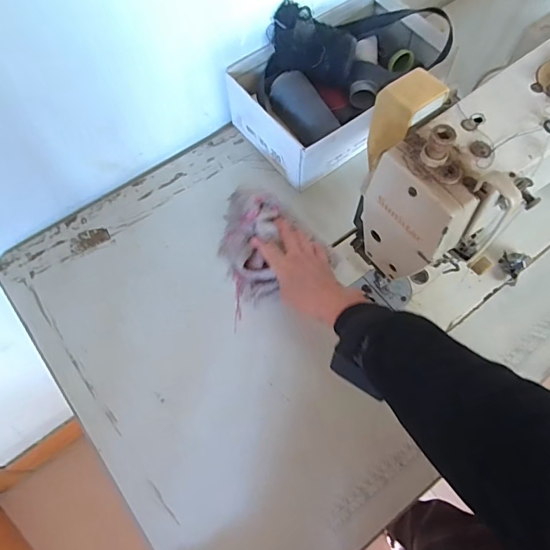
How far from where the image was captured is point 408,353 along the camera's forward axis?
0.33 meters

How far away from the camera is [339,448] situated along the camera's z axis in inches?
18.07

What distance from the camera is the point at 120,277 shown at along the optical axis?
0.55 meters

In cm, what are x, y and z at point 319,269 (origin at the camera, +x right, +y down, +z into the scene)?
(5.0, -0.6, 47.3)

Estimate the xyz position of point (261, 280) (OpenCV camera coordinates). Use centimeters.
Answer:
(-1.6, 0.8, 53.4)

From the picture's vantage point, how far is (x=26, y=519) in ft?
3.87

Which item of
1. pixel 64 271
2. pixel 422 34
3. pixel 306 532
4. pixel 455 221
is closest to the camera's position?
pixel 455 221

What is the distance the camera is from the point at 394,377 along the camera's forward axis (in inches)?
13.50

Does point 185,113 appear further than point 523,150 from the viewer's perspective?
Yes

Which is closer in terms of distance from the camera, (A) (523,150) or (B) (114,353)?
(A) (523,150)

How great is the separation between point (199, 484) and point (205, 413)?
76 mm

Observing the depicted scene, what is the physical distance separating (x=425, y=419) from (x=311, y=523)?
0.684ft

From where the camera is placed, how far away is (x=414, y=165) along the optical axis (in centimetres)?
32.8

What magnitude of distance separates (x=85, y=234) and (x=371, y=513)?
49.5 cm

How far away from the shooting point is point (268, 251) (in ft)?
1.69

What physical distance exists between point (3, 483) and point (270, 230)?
1.12m

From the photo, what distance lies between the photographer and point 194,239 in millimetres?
571

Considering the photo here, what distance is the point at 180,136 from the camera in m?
0.63

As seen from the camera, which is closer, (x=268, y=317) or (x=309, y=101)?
(x=268, y=317)

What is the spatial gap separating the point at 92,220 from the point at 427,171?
456 millimetres

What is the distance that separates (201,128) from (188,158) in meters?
0.05

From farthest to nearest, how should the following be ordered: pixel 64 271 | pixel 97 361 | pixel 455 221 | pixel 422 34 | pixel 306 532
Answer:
pixel 422 34, pixel 64 271, pixel 97 361, pixel 306 532, pixel 455 221

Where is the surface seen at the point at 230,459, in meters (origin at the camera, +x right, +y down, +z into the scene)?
(-0.049, 0.209, 0.468)
